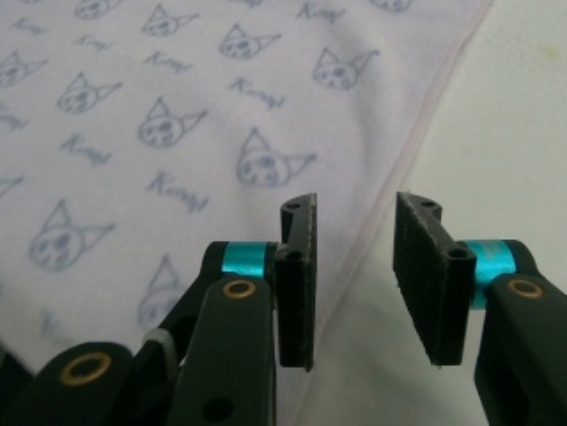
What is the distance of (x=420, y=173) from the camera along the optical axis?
13.6 centimetres

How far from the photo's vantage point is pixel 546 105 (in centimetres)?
14.2

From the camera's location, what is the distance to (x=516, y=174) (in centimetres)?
12.9

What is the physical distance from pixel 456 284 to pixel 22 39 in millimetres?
265

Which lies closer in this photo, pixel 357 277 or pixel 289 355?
pixel 289 355

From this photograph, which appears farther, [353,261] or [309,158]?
[309,158]

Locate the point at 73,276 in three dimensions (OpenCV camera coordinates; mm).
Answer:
(-64, 19, 123)

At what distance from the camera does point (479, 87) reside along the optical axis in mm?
153

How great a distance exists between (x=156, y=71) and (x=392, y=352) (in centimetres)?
16.5

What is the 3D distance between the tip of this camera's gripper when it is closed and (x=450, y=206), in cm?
4.2

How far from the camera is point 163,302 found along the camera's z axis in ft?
0.356

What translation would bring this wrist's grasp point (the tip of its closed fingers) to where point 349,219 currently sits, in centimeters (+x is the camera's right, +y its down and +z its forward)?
(0.4, -0.4, 2.0)

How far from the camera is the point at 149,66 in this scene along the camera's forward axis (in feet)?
0.641

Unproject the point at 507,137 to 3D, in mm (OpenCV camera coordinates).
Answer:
(84, -28, 137)

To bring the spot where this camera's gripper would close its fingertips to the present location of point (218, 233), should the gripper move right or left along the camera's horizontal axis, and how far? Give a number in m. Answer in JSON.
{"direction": "left", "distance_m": 0.039}

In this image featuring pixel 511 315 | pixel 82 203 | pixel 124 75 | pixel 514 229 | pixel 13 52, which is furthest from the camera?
pixel 13 52

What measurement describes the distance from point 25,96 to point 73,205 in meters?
0.090

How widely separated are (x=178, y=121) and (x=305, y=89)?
0.057 meters

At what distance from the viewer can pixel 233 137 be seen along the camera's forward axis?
0.157 meters

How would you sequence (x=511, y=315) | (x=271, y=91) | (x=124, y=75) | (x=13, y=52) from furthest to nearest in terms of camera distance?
(x=13, y=52), (x=124, y=75), (x=271, y=91), (x=511, y=315)

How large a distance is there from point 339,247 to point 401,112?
2.57 inches

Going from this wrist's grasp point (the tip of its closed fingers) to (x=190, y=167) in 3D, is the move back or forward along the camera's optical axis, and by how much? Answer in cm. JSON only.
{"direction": "forward", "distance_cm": 3.7}

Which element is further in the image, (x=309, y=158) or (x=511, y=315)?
(x=309, y=158)

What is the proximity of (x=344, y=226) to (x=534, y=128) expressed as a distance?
0.271 ft

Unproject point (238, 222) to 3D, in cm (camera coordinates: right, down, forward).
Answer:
(-1.4, 0.3, 12.4)

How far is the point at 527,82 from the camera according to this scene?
15.0cm

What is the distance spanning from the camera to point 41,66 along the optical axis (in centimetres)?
21.2
